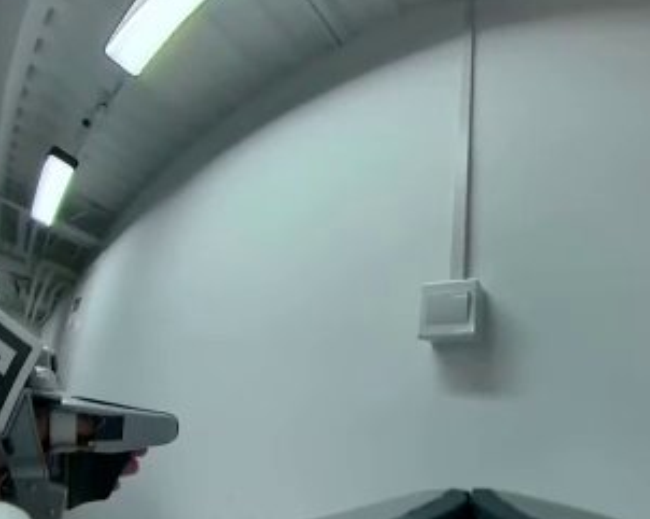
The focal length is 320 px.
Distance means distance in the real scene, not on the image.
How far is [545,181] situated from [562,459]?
1.437ft

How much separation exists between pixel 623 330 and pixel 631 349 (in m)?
0.03

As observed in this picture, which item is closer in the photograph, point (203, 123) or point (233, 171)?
point (233, 171)

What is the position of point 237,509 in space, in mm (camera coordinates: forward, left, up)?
(616, 232, -506)

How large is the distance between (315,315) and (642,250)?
58.9cm

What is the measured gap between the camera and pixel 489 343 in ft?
1.32

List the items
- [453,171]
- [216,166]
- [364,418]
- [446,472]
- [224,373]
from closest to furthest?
[446,472], [364,418], [453,171], [224,373], [216,166]

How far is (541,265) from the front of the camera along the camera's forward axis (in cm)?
39.9

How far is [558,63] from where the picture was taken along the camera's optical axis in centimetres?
56.8

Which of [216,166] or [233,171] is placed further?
[216,166]

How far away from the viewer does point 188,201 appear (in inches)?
61.35

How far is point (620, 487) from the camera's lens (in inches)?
7.96

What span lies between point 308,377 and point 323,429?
105mm

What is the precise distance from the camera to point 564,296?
356 millimetres

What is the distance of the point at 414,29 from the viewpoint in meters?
1.05

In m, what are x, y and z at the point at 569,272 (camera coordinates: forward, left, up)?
(0.366, -0.330, -0.005)

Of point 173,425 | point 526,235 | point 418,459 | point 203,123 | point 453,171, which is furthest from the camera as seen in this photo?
point 203,123

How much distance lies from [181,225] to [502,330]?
138.7 centimetres

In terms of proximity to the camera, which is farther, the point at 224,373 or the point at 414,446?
the point at 224,373

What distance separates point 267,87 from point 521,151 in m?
1.42

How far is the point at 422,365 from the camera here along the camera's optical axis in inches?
18.15

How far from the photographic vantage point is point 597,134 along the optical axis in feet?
1.41

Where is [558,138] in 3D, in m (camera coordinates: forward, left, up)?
(0.478, -0.388, 0.241)
